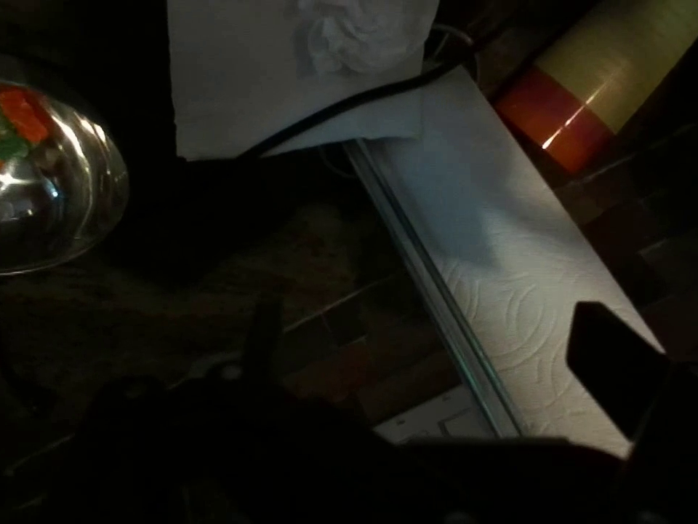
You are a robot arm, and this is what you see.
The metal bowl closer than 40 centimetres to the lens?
Yep.

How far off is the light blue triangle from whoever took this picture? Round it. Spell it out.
Can't see any light blue triangle.

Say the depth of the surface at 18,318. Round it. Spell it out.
Thirty-nine centimetres.

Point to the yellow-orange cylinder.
603,88

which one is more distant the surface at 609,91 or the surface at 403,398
The surface at 403,398.

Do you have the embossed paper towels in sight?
Yep.

